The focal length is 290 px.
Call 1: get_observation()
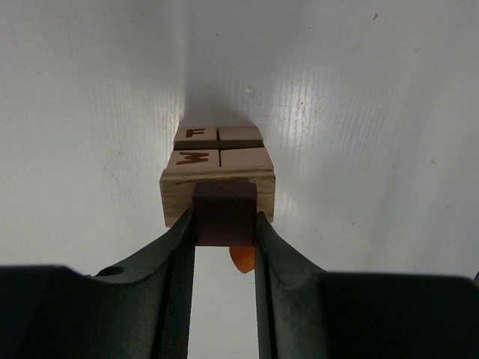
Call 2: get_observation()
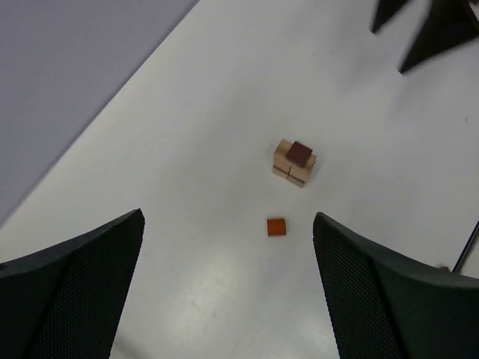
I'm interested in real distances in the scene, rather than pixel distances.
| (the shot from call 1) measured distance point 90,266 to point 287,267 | 0.265 metres |
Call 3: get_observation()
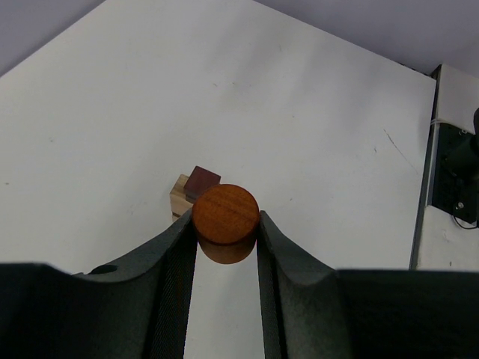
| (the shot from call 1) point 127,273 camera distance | 0.071 metres |
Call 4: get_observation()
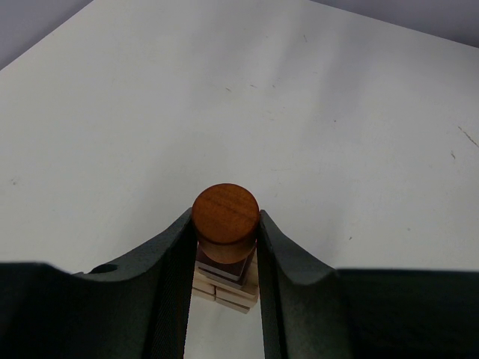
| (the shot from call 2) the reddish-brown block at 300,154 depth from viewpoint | 0.431 metres |
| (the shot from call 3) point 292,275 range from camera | 0.071 metres |
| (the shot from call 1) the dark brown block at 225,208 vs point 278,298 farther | the dark brown block at 225,208 |
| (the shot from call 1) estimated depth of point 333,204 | 0.271 metres |
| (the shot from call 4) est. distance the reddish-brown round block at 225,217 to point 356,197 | 0.251 metres |
